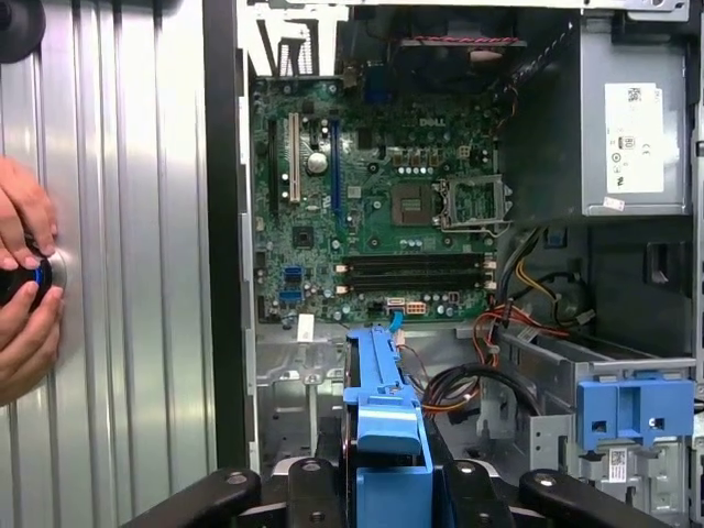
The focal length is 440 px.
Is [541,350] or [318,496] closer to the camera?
[318,496]

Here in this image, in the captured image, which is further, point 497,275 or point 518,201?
point 497,275

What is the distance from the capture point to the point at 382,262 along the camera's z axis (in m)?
0.437

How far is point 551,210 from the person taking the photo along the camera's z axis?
350 mm

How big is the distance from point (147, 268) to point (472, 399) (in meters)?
0.368

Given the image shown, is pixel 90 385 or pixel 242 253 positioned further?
pixel 90 385

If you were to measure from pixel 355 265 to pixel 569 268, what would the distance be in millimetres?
231

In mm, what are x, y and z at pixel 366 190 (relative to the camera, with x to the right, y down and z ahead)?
(15, -79, 439)

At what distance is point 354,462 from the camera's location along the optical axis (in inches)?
4.80

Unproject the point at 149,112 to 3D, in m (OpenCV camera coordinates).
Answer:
(-0.207, -0.160, 0.440)

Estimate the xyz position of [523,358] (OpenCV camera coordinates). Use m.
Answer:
(0.155, 0.080, 0.392)

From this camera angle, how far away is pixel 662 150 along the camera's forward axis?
1.015ft

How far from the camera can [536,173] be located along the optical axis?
373 mm

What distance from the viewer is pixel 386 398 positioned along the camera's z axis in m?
0.136

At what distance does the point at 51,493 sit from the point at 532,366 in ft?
1.624

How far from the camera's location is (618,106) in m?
0.307

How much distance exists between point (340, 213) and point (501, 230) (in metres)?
0.164

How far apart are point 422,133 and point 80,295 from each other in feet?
1.269

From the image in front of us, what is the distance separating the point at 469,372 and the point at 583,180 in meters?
0.197

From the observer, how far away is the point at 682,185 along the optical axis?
311 millimetres

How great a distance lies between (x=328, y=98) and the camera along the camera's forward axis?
0.433 metres

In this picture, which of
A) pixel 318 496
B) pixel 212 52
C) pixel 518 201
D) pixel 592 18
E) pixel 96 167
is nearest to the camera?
pixel 318 496

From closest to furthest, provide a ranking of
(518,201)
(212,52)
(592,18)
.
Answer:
(212,52)
(592,18)
(518,201)
